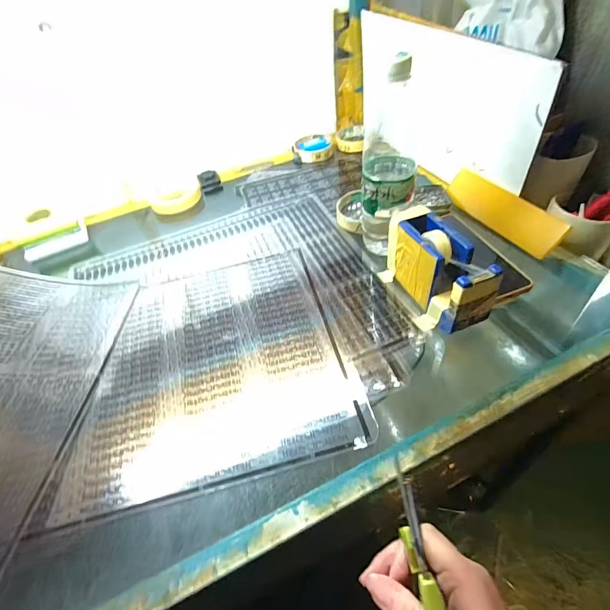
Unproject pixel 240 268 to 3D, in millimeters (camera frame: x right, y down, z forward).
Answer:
(-91, -51, 498)

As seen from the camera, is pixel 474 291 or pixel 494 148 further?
pixel 494 148

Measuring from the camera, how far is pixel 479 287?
32.9 cm

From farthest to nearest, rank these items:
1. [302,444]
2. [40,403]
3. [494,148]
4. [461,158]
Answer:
1. [461,158]
2. [494,148]
3. [40,403]
4. [302,444]

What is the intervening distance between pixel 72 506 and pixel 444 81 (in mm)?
694

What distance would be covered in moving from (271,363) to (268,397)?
0.126 feet

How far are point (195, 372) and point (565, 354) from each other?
1.266ft

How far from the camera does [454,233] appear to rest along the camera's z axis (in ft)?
1.219

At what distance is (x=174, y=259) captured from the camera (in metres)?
0.539

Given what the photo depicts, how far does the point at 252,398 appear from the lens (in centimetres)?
35.8

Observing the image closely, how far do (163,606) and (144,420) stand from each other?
153mm

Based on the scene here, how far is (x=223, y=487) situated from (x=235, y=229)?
391mm

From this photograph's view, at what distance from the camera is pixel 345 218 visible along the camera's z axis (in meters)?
0.528

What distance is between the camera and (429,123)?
588 mm

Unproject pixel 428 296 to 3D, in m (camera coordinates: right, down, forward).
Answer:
(0.135, -0.010, 0.385)

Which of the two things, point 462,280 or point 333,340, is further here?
point 333,340

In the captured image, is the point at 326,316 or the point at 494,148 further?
the point at 494,148

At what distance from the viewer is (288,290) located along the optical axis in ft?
1.500

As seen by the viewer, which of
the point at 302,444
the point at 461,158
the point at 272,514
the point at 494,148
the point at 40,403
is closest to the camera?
the point at 272,514

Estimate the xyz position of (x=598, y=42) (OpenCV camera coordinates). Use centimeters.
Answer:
(37.6, -33.6, 45.0)

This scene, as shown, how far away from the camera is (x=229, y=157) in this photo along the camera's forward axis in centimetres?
92.4

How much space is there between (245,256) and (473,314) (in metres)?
0.315

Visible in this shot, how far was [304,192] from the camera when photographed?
0.630m
